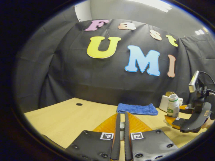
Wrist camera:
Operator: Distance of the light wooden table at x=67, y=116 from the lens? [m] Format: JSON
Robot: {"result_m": 0.331}
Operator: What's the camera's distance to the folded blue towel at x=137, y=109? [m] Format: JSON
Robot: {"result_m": 0.500}
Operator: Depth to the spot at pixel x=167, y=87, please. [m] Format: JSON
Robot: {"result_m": 0.577}
